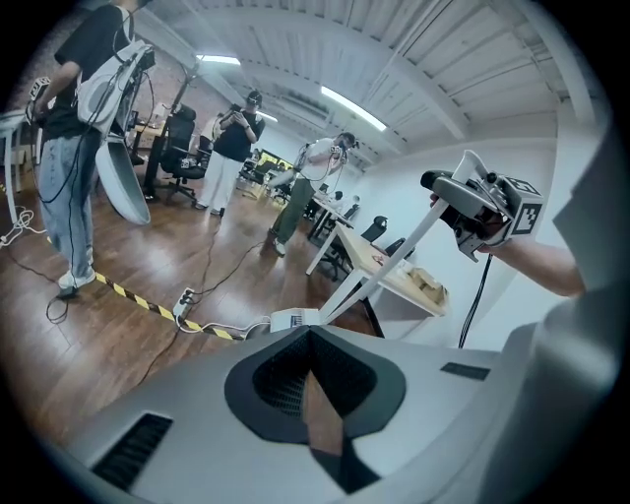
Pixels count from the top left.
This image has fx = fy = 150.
Which is more close to camera, the spot at [338, 182] or the spot at [346, 275]?

the spot at [346, 275]

Quick one: the spot at [417, 292] nearer the lens than the spot at [370, 247]?

yes

Give me the depth of the spot at [179, 267]. Measure in cm.

90 centimeters

Guess how far the spot at [196, 312] is from the lens. Measure in cm.

74 centimeters

Estimate the true distance between the spot at [179, 267] and the spot at [346, 275]. Measure in cm.

231 centimeters

Camera distance of the spot at [240, 195] (cm)?

313 centimeters

Estimate, in the real 3D scene, the distance from the spot at [417, 292] to the spot at [240, 195]. Measure in cm.

360 centimeters

